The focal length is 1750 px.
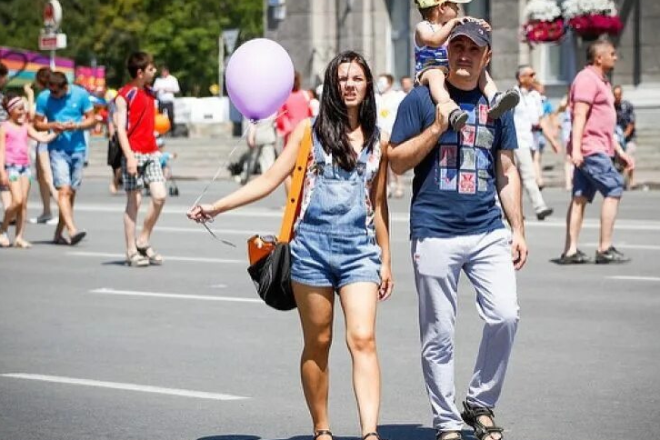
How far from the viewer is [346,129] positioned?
7010 mm

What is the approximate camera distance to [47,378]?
9.37m

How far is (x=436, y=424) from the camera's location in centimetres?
717

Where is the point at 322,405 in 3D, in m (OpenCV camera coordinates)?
(-0.03, 0.75, 7.10)

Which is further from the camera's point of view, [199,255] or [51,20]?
[51,20]

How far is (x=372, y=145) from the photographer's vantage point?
23.1 ft

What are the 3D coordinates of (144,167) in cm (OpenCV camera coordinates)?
(-165, -46, 1561)

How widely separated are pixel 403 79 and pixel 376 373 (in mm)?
21142

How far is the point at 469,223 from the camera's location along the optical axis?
7.20 m

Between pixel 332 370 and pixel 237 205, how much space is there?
2.73 metres

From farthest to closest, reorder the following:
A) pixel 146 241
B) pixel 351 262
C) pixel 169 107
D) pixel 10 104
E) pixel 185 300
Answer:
pixel 169 107, pixel 10 104, pixel 146 241, pixel 185 300, pixel 351 262

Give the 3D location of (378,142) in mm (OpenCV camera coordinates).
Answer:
(196, -314, 7083)

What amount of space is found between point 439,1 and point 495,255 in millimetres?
1168

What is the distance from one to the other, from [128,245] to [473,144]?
873 cm

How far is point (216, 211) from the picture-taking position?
7.06 meters

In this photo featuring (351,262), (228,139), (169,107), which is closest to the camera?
(351,262)

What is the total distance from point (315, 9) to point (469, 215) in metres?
37.1

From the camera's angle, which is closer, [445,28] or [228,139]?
[445,28]

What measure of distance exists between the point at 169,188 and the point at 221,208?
2207 centimetres

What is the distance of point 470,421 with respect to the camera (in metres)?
7.37

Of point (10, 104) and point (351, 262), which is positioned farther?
point (10, 104)

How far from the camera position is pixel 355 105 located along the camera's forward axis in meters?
6.99

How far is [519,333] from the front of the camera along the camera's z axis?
10929 millimetres
